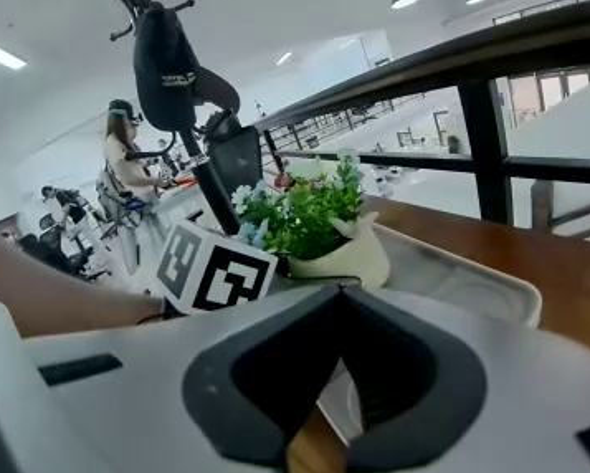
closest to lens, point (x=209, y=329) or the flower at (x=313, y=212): point (x=209, y=329)
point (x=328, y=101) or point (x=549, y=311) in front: point (x=549, y=311)
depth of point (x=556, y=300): 18.6 cm
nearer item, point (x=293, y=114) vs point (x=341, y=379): point (x=341, y=379)
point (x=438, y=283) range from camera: 28.1 cm
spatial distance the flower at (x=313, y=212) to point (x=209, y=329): 20.8 cm
